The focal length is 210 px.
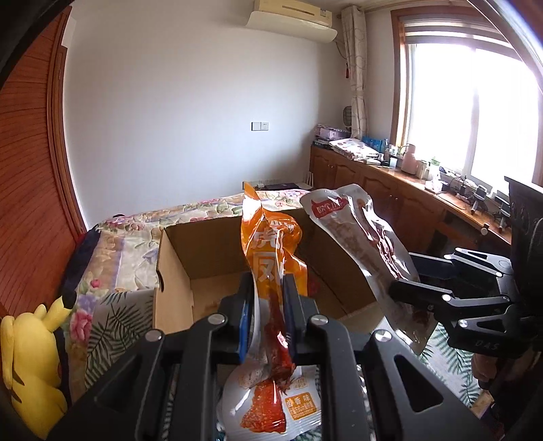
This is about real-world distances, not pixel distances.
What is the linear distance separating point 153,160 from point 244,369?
1951 millimetres

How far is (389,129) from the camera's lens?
1.540 m

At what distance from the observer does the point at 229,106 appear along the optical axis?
1.635 meters

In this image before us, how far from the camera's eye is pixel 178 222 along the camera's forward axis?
1040 mm

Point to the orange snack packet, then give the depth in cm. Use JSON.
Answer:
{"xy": [272, 258], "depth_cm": 12.1}

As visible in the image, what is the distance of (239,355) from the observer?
0.215 feet

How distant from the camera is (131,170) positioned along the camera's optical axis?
1.551m

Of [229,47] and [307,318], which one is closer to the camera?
[307,318]

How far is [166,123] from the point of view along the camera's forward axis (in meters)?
1.494

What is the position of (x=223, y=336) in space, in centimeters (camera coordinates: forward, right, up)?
(7.4, -1.9, -4.4)

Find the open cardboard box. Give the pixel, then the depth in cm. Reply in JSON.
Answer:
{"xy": [176, 258], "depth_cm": 33.4}

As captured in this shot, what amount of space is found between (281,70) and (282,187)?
1.225 metres

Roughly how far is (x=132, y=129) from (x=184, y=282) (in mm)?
1751

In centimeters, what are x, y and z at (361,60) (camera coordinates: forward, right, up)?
(139.5, 88.5, 158.5)

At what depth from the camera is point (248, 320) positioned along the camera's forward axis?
0.085m

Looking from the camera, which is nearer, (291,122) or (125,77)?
(125,77)

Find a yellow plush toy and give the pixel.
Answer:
[31, 366]

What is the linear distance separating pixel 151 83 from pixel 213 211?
4.333ft

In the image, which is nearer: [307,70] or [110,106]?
[110,106]

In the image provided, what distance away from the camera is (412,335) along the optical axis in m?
0.120
